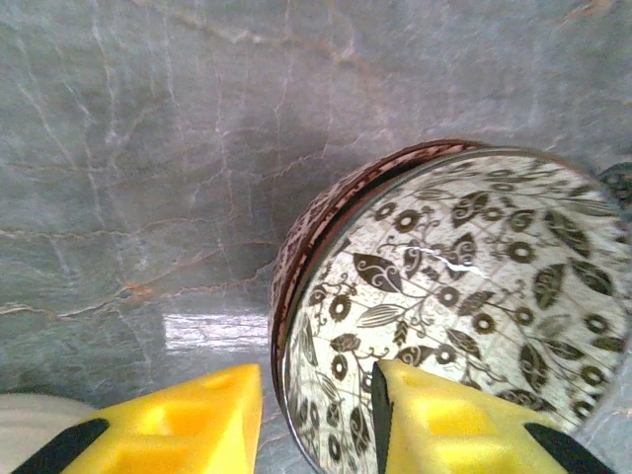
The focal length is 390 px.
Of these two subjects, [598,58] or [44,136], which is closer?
[44,136]

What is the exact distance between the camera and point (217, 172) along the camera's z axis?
0.484 ft

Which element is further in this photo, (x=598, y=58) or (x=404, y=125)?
(x=598, y=58)

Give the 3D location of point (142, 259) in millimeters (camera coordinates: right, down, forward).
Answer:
(-63, 8, 145)

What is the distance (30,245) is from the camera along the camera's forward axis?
0.423 ft

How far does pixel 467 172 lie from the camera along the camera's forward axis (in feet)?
0.366

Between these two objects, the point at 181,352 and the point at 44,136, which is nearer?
the point at 44,136

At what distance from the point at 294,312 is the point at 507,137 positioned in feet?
0.546

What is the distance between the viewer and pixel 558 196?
0.116 meters

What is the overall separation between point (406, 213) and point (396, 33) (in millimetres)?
79

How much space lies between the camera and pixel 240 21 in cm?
13.6

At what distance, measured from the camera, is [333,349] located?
14.7cm

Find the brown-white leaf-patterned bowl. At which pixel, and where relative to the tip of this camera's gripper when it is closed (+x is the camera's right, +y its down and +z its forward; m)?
(464, 286), offset (0.062, -0.014, 0.067)

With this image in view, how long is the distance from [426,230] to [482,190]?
2.7 cm

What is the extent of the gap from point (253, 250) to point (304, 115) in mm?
59

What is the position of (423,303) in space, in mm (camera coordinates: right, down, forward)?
(47, 27, 162)

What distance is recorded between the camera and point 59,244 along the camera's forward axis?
133mm

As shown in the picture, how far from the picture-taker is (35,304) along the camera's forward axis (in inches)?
5.30
